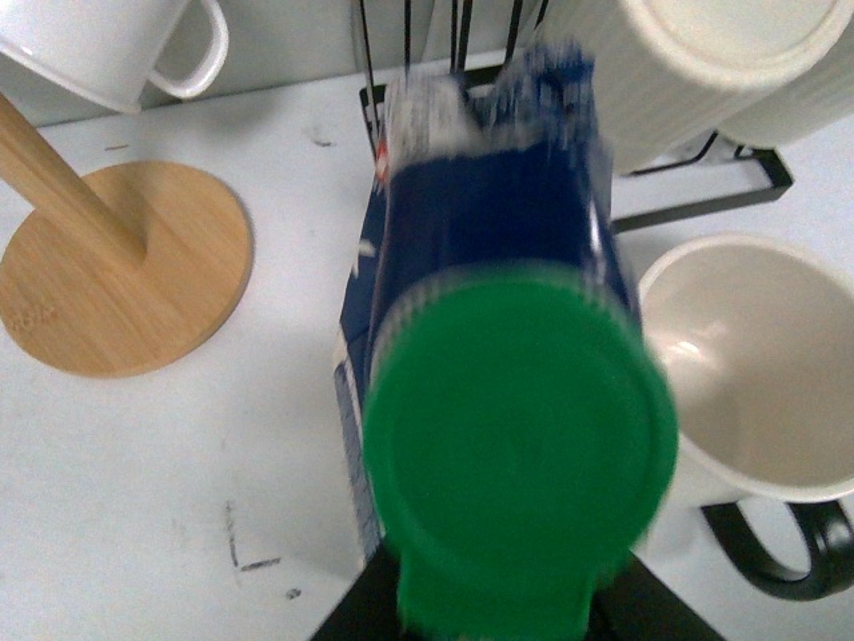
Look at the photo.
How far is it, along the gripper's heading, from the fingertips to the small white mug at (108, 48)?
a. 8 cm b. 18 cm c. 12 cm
c

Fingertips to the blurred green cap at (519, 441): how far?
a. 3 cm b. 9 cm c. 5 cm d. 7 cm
c

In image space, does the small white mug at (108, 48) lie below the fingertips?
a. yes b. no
b

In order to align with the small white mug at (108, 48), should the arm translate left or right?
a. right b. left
b

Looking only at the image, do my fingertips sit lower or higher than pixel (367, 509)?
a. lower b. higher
b

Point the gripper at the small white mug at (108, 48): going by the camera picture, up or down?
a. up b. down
a

